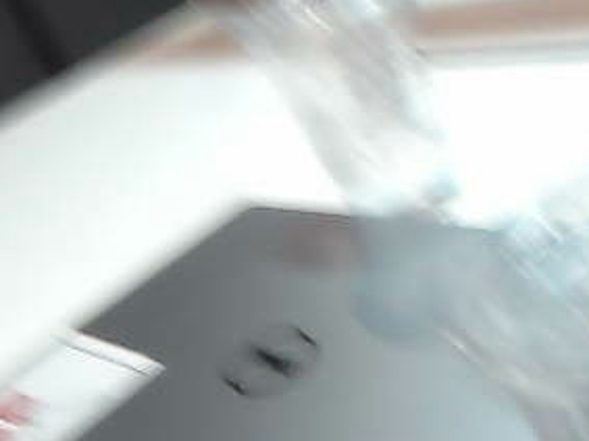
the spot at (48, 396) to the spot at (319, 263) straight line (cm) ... 14
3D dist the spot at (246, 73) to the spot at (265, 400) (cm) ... 59
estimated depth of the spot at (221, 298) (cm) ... 48
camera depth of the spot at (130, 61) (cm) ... 121
